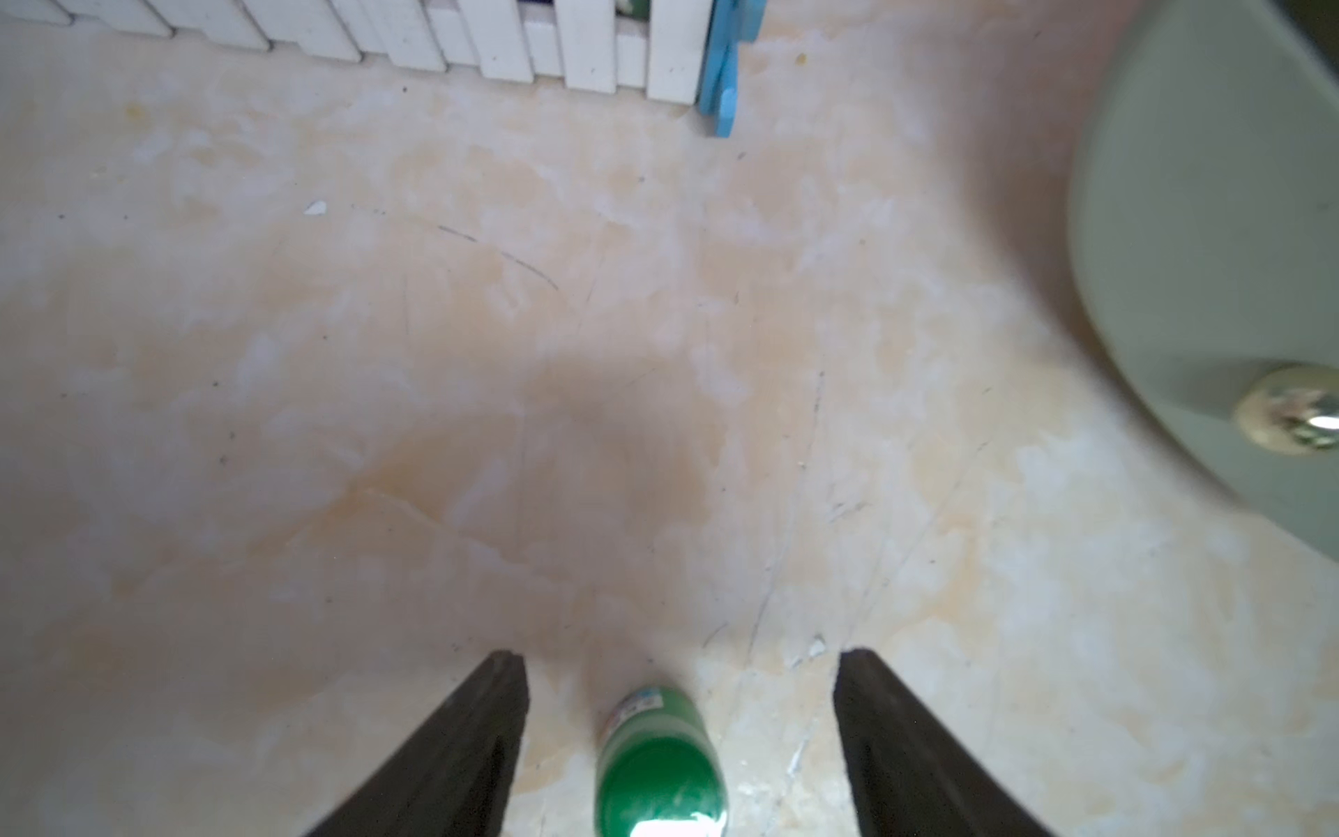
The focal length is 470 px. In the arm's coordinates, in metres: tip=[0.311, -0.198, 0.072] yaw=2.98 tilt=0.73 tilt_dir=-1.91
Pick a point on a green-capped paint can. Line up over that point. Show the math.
Green-capped paint can: pixel (660, 761)
Where the gripper would land: (648, 625)
Error right in the picture ≈ -0.001 m
Error up in the picture ≈ -0.023 m
Picture right, in the arm's axes = (cos(yaw), sin(yaw)) = (cos(2.98), sin(2.98)) = (-0.987, 0.161)
Picture up, in the arm's axes = (-sin(yaw), cos(yaw)) = (-0.161, -0.987)
Move = error right · picture right + error up · picture up = -0.001 · (-0.987, 0.161) + (-0.023) · (-0.161, -0.987) = (0.005, 0.023) m
Goal = tip + move = (0.311, -0.198) + (0.005, 0.023) = (0.316, -0.175) m
Length of the move = √(0.005² + 0.023²) = 0.024 m
Already lined up (within 0.02 m)? 0.024 ≥ 0.02, so no
